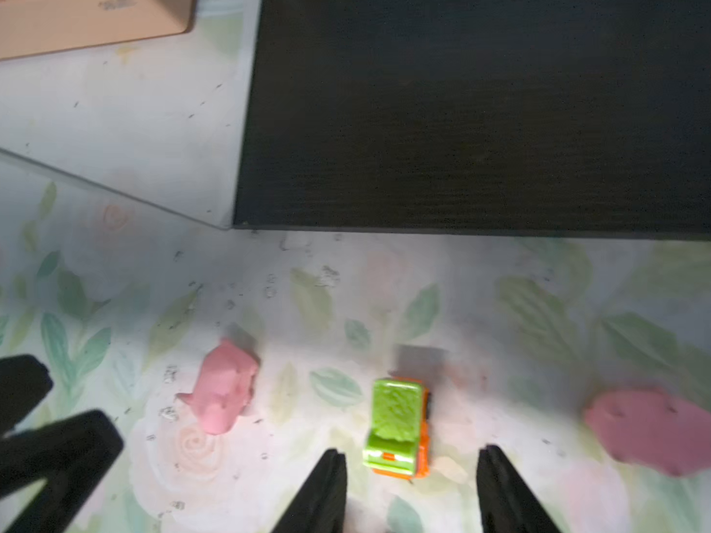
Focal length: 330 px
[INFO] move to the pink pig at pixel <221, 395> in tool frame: 0.104 m left, 0.054 m down, 0.075 m forward
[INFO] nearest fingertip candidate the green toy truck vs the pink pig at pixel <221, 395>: the green toy truck
